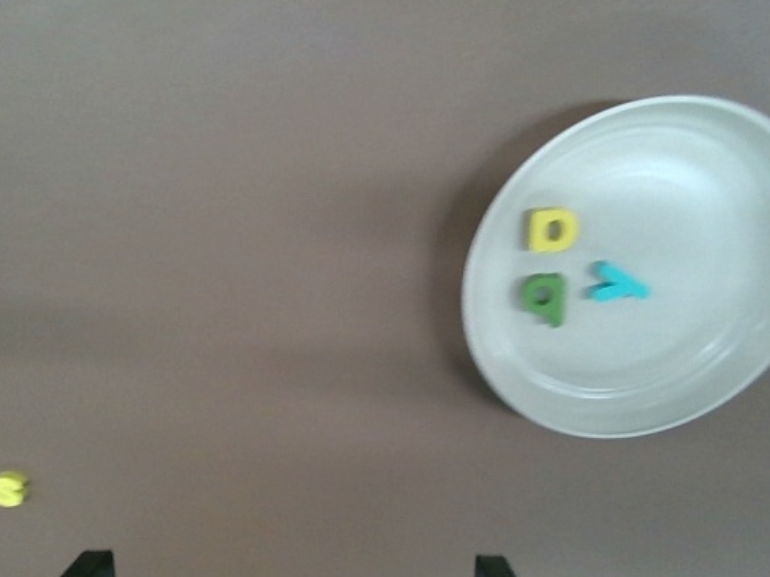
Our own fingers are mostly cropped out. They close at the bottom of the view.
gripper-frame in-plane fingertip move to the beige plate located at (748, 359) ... right by 0.26m, up by 0.03m
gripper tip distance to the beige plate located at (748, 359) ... 0.33m
